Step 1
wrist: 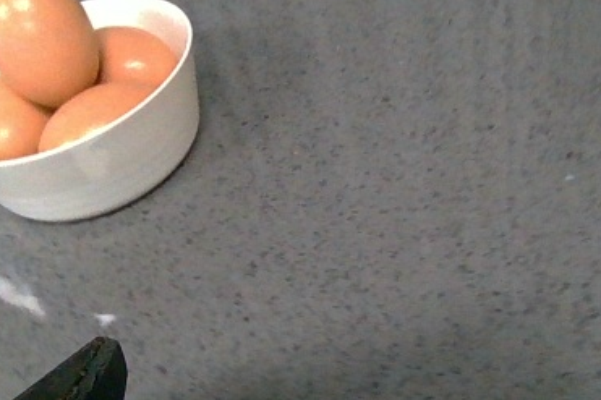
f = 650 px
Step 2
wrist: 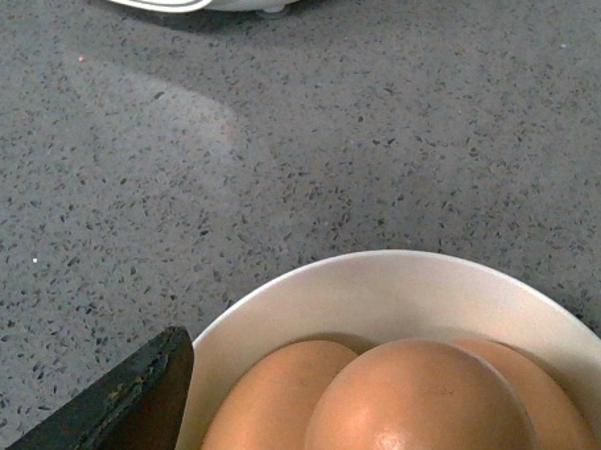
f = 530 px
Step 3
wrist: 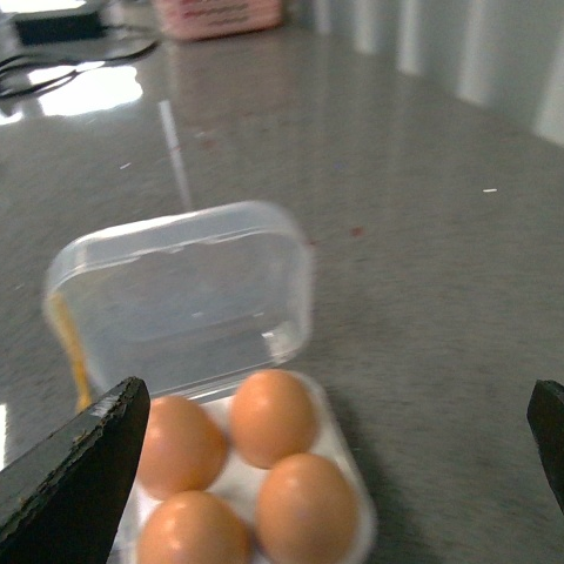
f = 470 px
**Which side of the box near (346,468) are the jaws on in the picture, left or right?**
Left

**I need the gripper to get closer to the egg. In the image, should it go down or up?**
Down

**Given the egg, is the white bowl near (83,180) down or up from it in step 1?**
Down

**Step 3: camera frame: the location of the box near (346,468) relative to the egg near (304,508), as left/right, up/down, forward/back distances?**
Right 1.8 centimeters, up 0.4 centimeters, forward 2.7 centimeters

